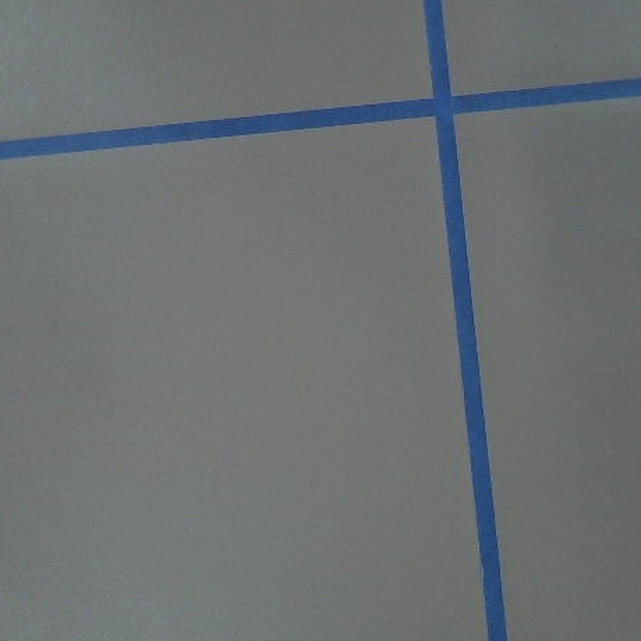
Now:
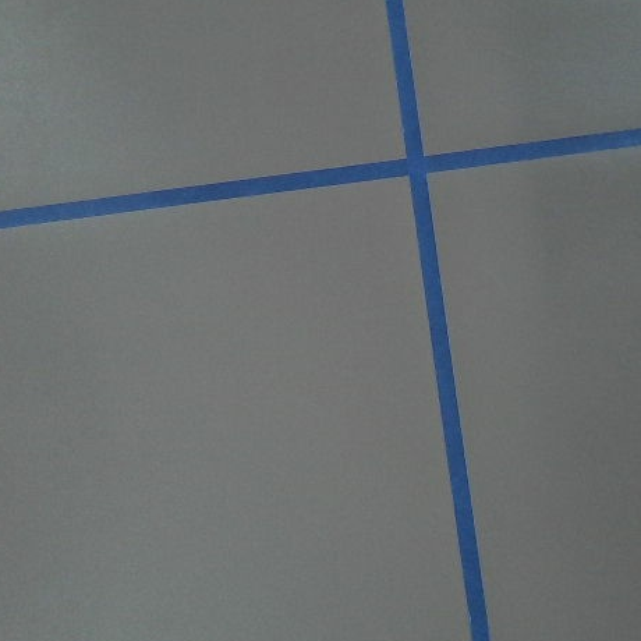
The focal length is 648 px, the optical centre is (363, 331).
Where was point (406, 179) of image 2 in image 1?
[432, 119]
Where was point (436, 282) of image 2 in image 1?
[460, 228]
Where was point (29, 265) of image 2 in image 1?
[38, 198]
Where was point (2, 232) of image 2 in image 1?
[9, 162]
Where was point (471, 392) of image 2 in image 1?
[492, 342]
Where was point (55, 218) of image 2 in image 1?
[65, 149]
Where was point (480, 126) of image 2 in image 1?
[510, 67]
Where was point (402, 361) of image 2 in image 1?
[421, 309]
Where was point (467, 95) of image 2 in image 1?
[498, 34]
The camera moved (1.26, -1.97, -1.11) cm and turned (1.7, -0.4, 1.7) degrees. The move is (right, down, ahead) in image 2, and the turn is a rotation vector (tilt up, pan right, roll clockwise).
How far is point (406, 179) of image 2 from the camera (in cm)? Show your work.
In image 1: (432, 119)
Lens distortion: small
Without the rotation = (432, 119) rotated by (-1.7, 0.4, -1.7) degrees = (430, 138)
Shift in y = 138 - 179 = -41 px
Pixels from centre = 138 - 331 = -193 px
Depth = (focal length * move down - pixels from centre * move ahead) / shift = (648 * (-1.97) - (-193) * (-1.11)) / (-41) = (-1276.56 - 214.23) / (-41) = -1490.79 / (-41) = 36.4 cm
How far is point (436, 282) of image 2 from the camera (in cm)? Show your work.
In image 1: (460, 228)
Lens distortion: small
Without the rotation = (460, 228) rotated by (-1.7, 0.4, -1.7) degrees = (461, 245)
Shift in y = 245 - 282 = -37 px
Pixels from centre = 245 - 331 = -86 px
Depth = (focal length * move down - pixels from centre * move ahead) / shift = (648 * (-1.97) - (-86) * (-1.11)) / (-37) = (-1276.56 - 95.46) / (-37) = -1372.02 / (-37) = 37.1 cm
